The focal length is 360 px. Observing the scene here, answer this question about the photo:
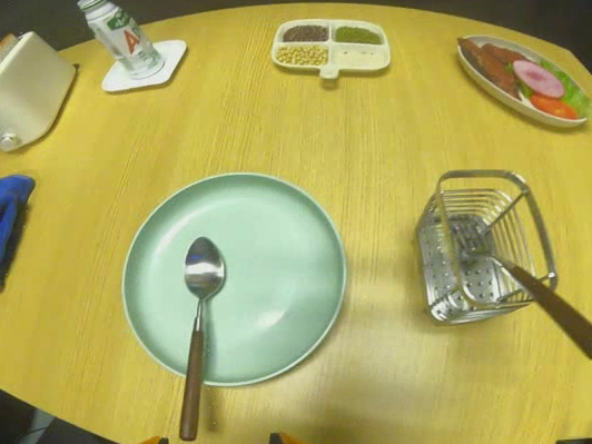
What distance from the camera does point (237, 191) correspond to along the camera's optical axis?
0.350m

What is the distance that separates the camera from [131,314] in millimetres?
290

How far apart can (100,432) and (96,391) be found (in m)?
0.051

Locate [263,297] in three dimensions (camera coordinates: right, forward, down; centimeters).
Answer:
(-2.8, 30.7, 7.4)

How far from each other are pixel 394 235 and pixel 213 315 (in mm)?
183

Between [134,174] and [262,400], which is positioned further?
[134,174]

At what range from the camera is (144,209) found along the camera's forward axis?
37.9cm

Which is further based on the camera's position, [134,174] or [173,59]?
[173,59]

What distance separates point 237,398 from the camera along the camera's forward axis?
26.9 cm

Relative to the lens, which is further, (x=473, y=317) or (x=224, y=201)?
(x=224, y=201)

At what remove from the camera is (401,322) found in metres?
0.285

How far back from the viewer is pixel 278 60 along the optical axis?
1.462 ft

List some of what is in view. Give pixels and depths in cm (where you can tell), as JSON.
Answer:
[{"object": "boxy cream toaster", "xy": [13, 89], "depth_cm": 39.7}, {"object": "spoon", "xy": [196, 329], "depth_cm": 27.5}, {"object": "bottle", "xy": [119, 35], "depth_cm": 40.3}, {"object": "holder", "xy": [466, 264], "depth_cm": 29.6}, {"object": "fork", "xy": [523, 279]}]

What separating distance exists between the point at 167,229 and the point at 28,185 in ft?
0.889

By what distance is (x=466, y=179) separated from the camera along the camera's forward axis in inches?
13.28

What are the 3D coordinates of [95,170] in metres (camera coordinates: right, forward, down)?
(-0.254, 0.424, -0.089)

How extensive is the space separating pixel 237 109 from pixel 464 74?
1.019 ft

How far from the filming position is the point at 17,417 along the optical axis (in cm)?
86.9
